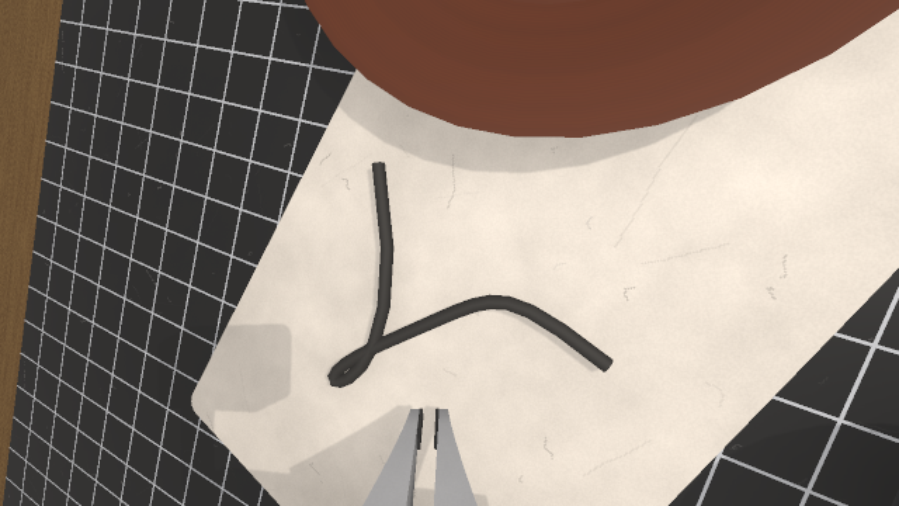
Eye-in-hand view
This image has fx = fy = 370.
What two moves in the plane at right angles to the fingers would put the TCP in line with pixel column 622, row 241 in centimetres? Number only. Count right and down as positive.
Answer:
+7.1, -7.4
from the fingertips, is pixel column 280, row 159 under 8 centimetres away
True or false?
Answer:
false
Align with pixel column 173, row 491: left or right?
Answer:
left
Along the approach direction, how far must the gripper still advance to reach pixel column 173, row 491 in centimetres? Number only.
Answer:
3.1
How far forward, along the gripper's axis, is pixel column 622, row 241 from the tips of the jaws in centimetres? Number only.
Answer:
0.8
